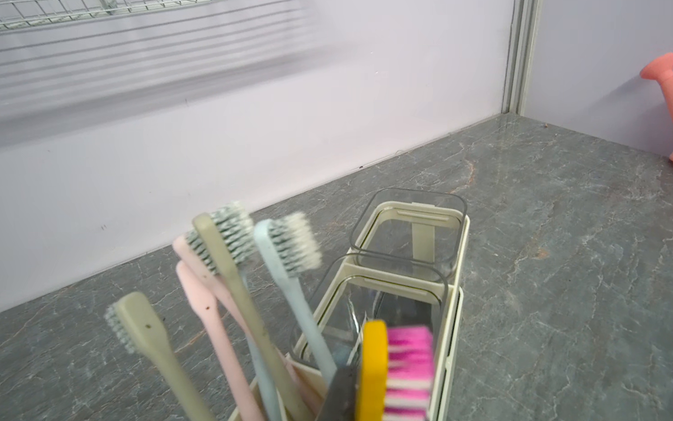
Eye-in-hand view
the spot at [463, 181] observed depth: 17.8 inches
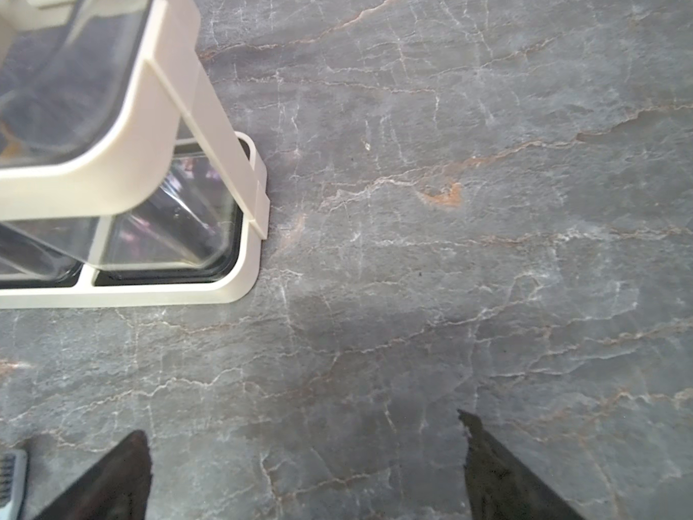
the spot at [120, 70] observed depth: 3.0 inches
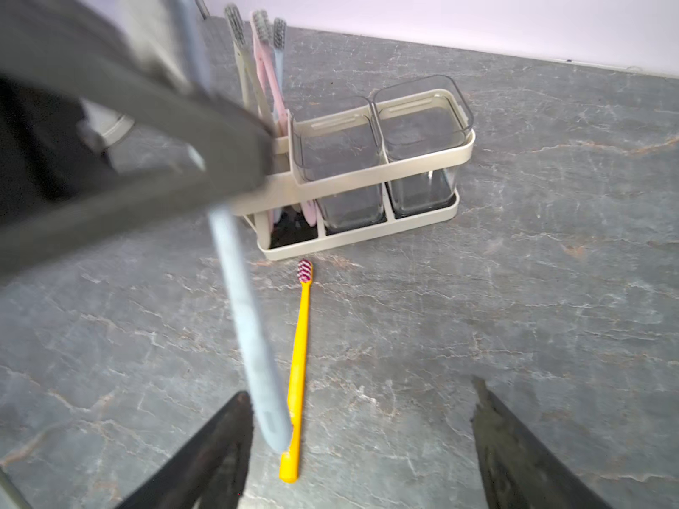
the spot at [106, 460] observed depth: 10.8 inches
